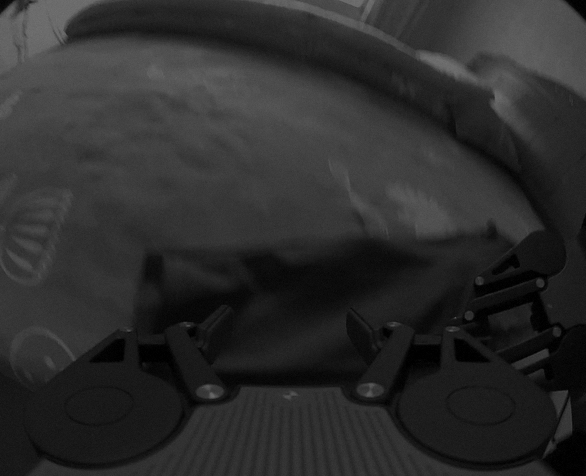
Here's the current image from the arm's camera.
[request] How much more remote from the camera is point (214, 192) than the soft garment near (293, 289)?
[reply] 4.1 centimeters
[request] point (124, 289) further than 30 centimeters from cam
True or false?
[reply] False
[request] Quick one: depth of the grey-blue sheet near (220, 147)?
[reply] 30.7 centimeters
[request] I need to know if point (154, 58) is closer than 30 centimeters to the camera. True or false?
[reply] False
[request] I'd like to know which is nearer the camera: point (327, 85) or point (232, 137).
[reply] Point (232, 137)
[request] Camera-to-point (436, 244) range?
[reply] 31.0 centimeters
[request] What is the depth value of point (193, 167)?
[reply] 27.2 centimeters
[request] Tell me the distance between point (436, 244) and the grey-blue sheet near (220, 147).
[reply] 29.3 centimeters
